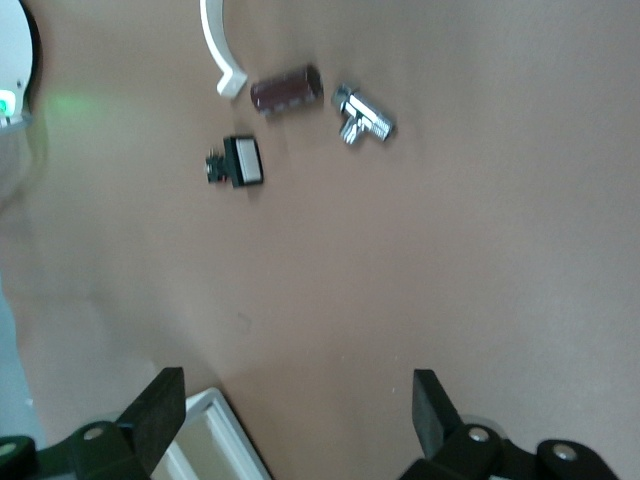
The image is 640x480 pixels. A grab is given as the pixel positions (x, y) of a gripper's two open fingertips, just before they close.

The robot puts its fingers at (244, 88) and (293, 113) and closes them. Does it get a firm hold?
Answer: No

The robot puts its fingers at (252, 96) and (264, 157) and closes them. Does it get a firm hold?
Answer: No

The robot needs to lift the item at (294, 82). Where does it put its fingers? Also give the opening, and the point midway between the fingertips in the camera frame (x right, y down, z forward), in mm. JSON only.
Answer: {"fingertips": [[285, 66], [295, 118]], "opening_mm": 48, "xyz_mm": [-30, -141, 360]}

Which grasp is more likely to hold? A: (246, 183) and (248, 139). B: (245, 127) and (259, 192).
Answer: B

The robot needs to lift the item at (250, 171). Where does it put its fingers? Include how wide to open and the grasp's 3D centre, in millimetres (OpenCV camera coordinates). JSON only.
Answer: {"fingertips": [[223, 175], [275, 146]], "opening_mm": 71, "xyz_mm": [-76, -84, 393]}

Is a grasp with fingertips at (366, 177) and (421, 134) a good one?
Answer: No

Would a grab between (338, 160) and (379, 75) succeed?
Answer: Yes

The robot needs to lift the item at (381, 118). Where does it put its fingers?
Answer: [[336, 145], [383, 93]]

